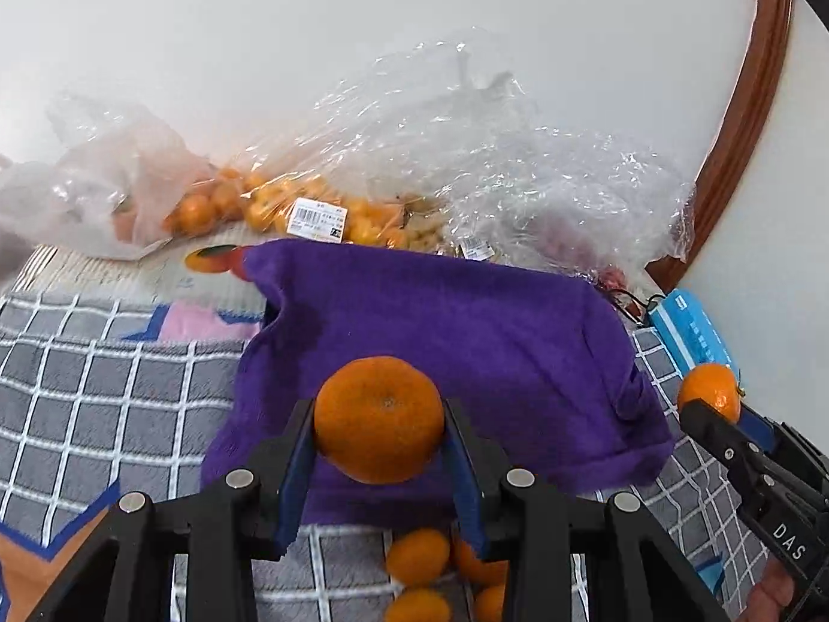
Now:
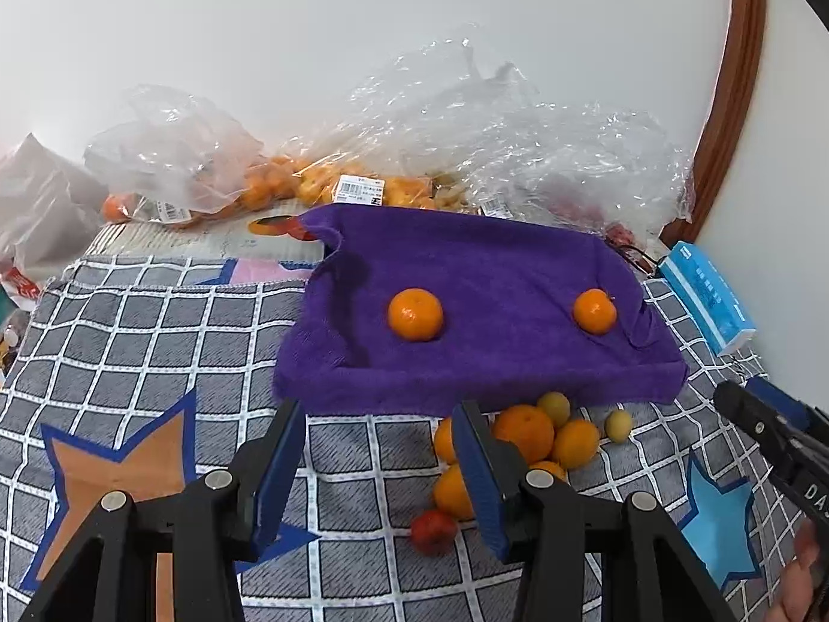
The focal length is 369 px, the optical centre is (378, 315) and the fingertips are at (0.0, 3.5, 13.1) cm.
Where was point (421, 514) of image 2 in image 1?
out of view
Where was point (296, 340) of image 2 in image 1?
[227, 426]
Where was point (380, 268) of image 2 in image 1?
[337, 321]
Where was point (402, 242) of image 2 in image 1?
[363, 288]
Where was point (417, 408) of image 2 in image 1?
[368, 517]
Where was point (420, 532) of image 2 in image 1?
out of view
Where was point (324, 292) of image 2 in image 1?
[260, 370]
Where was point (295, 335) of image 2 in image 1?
[226, 421]
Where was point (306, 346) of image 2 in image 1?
[239, 435]
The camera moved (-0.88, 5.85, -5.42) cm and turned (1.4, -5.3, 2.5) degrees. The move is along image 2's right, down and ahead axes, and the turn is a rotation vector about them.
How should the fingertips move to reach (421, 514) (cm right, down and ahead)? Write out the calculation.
In image 1: out of view, so can't triangulate
Estimated depth ≈ 18.9 cm
Right of the camera ≈ 2.5 cm
Down from the camera ≈ 11.5 cm
Offset = (right, down, depth) - fingertips = (2.5, 11.5, 18.9) - (0.0, 3.5, 13.1) = (2.5, 8.0, 5.8) cm
Between the fingers? no
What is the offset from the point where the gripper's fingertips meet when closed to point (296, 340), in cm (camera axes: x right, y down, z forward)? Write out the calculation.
In image 1: (227, 426)
Lens distortion: too large to triangulate
Estimated depth ≈ 21.6 cm
Right of the camera = (x - centre x) * depth / focal length = (296 - 378) * 21.6 / 369 = -4.8 cm
Down from the camera = (y - centre y) * depth / focal length = (340 - 315) * 21.6 / 369 = 1.5 cm
Offset = (right, down, depth) - fingertips = (-4.8, 1.5, 21.6) - (0.0, 3.5, 13.1) = (-4.8, -2.0, 8.5) cm
Between the fingers? no
